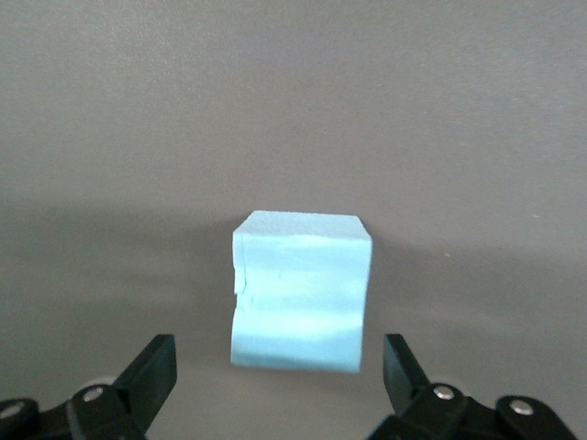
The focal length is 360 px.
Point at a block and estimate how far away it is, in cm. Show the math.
Pixel: (303, 263)
Endpoints: (235, 287), (365, 294)
Span in pixels = √((365 − 235)² + (294 − 287)²) = 130 px
True span ≈ 5.5 cm
Distance from the camera = focal length × true span / span in pixels = 360 × 5.5 / 130 = 15.2 cm
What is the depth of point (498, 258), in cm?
20.4
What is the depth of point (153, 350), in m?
0.14
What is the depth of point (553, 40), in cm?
18.1
